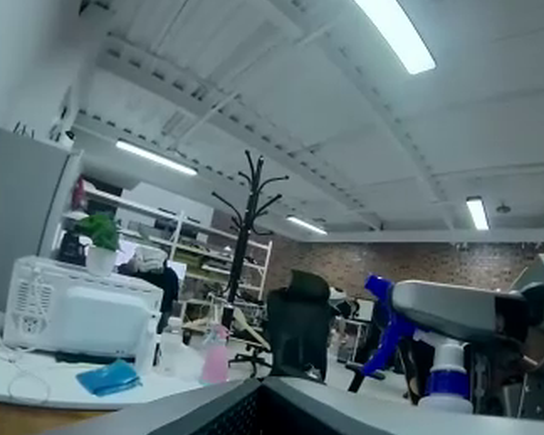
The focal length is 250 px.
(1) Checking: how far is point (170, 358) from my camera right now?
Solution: Roughly 0.64 m from the viewpoint.
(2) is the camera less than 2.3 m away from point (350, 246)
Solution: No
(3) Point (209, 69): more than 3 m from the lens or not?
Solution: No
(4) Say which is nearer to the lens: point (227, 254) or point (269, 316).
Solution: The nearer one is point (269, 316).
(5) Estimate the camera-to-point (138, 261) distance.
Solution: 1.88 m or so.
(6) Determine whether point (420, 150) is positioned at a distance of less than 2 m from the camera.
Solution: No
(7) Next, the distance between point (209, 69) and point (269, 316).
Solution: Around 2.19 m, point to point.
